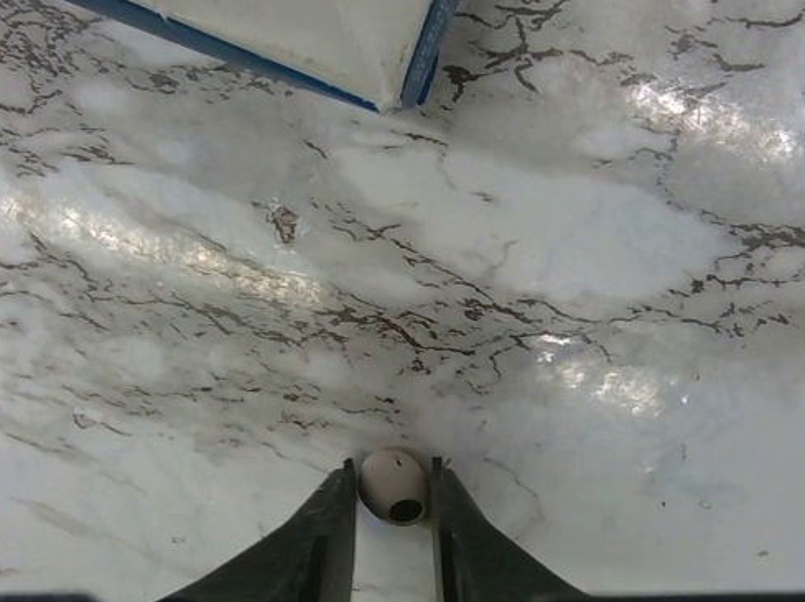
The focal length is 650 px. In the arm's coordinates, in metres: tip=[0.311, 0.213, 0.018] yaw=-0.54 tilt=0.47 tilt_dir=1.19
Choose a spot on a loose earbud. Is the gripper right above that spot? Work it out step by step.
Loose earbud: pixel (392, 489)
Spot straight below the gripper: (392, 483)
Offset right in the image: about -0.001 m
Offset up in the image: about 0.001 m
Image right, in the arm's axes = (cos(yaw), sin(yaw)) = (cos(-0.54), sin(-0.54)) = (0.858, -0.514)
Image up, in the arm's axes = (-sin(yaw), cos(yaw)) = (0.514, 0.858)
Move = offset right * image right + offset up * image up = -0.001 * (0.858, -0.514) + 0.001 * (0.514, 0.858) = (0.000, 0.001) m
New position = tip + move = (0.311, 0.213) + (0.000, 0.001) = (0.311, 0.214) m
Length of the move = sqrt(0.000^2 + 0.001^2) = 0.001 m
Lined up (within 0.02 m)? 0.001 < 0.02, so yes
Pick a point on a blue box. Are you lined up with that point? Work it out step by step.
Blue box: pixel (382, 41)
Spot straight below the gripper: (392, 483)
Offset right in the image: about 0.004 m
Offset up in the image: about 0.086 m
Image right, in the arm's axes = (cos(yaw), sin(yaw)) = (cos(-0.54), sin(-0.54)) = (0.858, -0.514)
Image up, in the arm's axes = (-sin(yaw), cos(yaw)) = (0.514, 0.858)
Move = offset right * image right + offset up * image up = 0.004 * (0.858, -0.514) + 0.086 * (0.514, 0.858) = (0.048, 0.072) m
New position = tip + move = (0.311, 0.213) + (0.048, 0.072) = (0.359, 0.285) m
Length of the move = sqrt(0.048^2 + 0.072^2) = 0.087 m
Lined up (within 0.02 m)? 0.087 >= 0.02, so no
